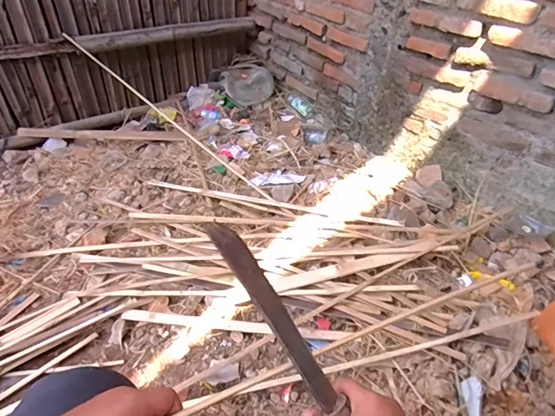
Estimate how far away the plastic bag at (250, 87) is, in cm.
180.0
